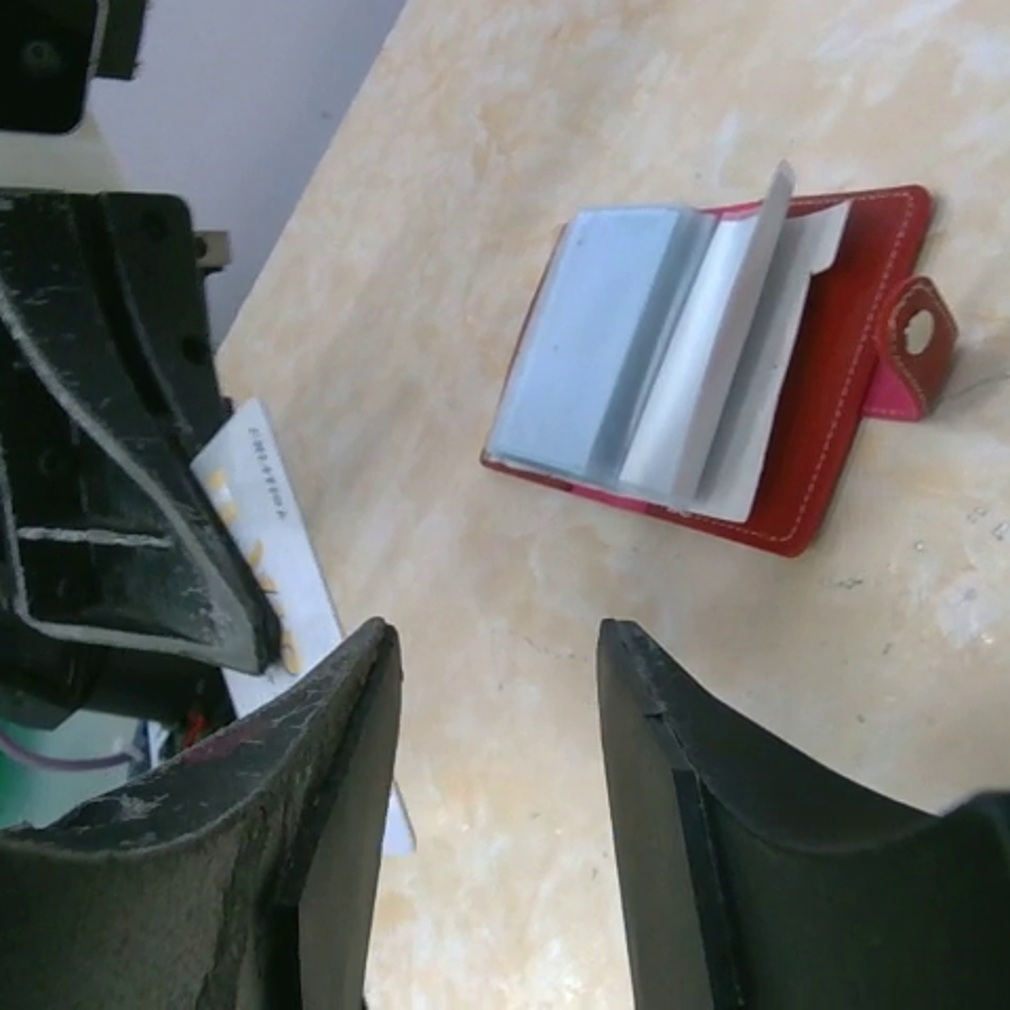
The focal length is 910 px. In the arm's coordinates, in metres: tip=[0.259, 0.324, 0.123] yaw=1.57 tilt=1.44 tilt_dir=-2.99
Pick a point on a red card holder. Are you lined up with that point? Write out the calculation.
Red card holder: at (813, 400)
Spot straight below the gripper: (849, 752)
Gap right in the picture ≈ 0.013 m (measured parallel to the ground, though from here the point appears left of the landing spot)
Gap up in the picture ≈ 0.089 m
Picture right, in the arm's axes = (cos(yaw), sin(yaw)) = (cos(1.57), sin(1.57)) = (0.001, 1.000)
Picture up, in the arm's axes = (-sin(yaw), cos(yaw)) = (-1.000, 0.001)
Move = gap right × picture right + gap up × picture up = 0.013 × (0.001, 1.000) + 0.089 × (-1.000, 0.001) = (-0.089, 0.013) m
Target = tip + move = (0.259, 0.324) + (-0.089, 0.013) = (0.170, 0.337) m
Length of the move = √((-0.089)² + 0.013²) = 0.090 m
Lined up (within 0.02 m)? 0.090 ≥ 0.02, so no
